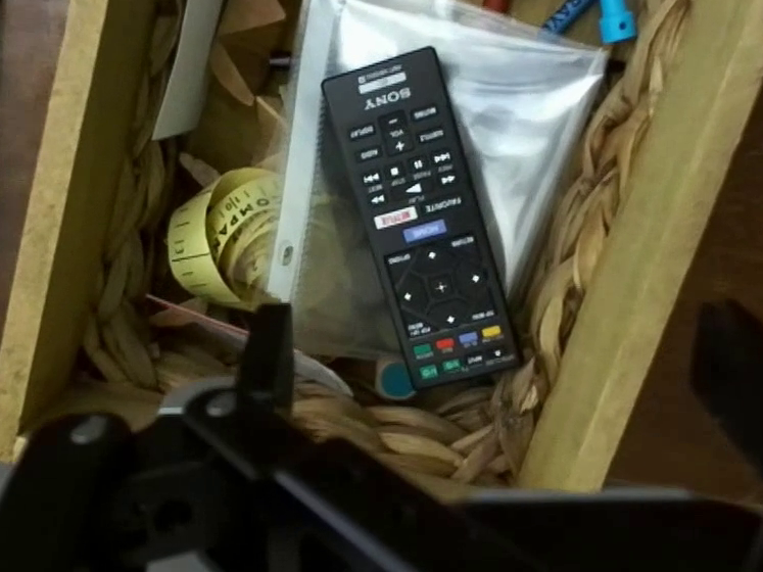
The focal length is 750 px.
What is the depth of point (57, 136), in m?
0.218
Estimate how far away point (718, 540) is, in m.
0.088
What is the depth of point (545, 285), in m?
0.291
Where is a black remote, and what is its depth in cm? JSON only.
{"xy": [423, 216], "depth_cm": 28.3}
